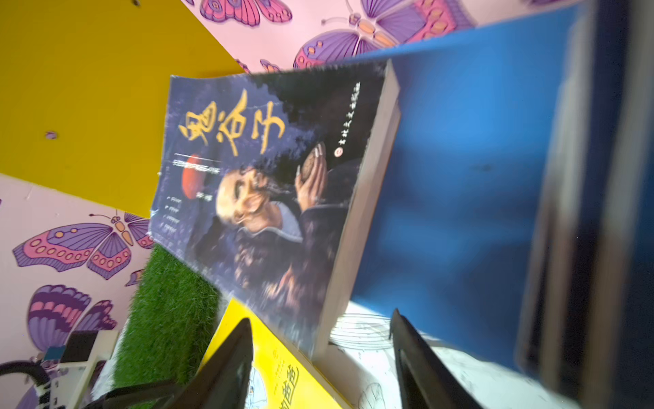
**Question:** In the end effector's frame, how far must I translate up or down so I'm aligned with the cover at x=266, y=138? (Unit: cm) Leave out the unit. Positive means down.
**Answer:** -5.0

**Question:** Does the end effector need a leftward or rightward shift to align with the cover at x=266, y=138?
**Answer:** left

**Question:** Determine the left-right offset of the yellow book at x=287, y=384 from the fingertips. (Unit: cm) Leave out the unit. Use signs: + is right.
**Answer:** -3.5

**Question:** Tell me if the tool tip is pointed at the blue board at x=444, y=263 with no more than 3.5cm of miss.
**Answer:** no

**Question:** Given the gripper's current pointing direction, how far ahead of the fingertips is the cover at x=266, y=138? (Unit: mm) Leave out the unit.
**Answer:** 103

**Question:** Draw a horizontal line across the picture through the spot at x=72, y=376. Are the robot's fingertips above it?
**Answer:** yes

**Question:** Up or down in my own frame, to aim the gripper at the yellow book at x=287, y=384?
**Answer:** down

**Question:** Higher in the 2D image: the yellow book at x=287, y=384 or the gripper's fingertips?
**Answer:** the gripper's fingertips

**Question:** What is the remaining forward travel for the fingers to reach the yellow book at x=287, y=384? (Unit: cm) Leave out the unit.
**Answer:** 8.0

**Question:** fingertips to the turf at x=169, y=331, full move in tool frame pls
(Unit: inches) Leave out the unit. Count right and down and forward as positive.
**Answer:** (-10.3, 11.2, 8.0)

